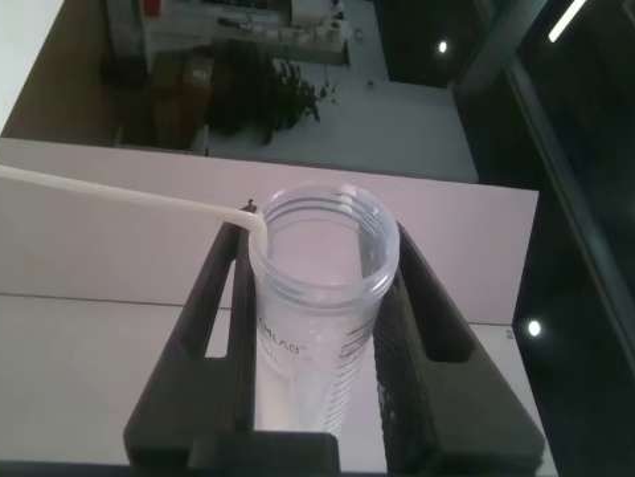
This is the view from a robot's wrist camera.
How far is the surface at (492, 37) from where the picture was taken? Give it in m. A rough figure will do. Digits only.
4.3
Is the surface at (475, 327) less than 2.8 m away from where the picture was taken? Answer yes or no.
Yes
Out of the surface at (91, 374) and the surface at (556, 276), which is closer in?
surface at (91, 374)
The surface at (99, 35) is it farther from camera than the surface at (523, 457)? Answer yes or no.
Yes
